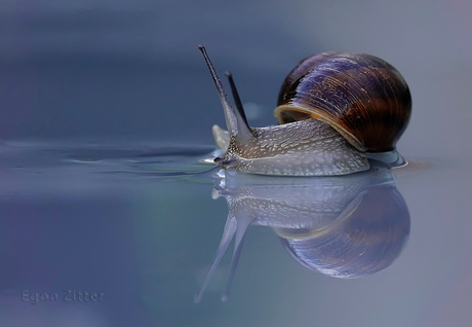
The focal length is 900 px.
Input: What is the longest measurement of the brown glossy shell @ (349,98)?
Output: I'd guess 29 mm.
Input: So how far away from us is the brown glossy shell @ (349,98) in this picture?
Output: The brown glossy shell @ (349,98) sits about 197 mm away.
